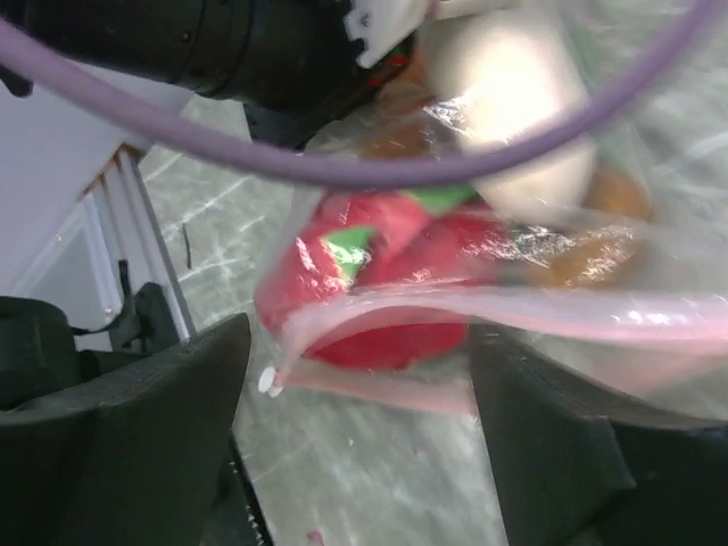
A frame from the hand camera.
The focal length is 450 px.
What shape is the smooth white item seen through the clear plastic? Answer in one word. Oval
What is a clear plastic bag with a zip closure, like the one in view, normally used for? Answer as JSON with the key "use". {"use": "holding and storing items"}
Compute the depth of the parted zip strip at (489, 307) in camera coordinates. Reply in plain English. The picture puts the parted zip strip at (489, 307) at a depth of 16.0 centimetres.
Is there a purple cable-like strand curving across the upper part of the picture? Yes, there is.
